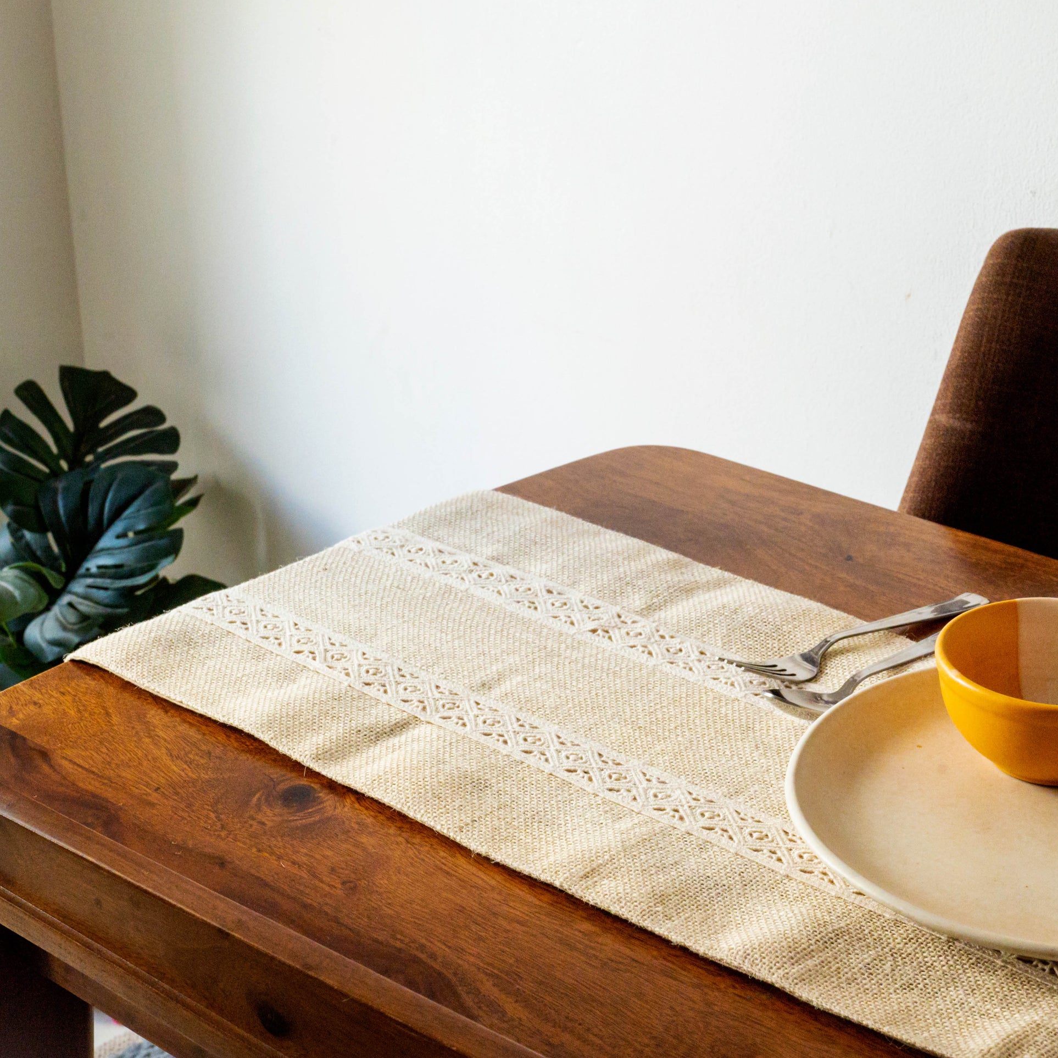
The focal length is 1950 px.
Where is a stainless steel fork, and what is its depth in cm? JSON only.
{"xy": [820, 649], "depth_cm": 114.3}
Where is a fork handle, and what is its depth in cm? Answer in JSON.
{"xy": [910, 617], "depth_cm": 117.7}
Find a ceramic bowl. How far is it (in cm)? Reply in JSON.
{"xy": [1056, 686], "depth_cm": 104.3}
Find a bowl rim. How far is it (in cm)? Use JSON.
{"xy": [1052, 705], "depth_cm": 95.7}
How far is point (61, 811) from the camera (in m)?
0.975
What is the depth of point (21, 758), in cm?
102.1
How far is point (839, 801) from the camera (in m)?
0.984
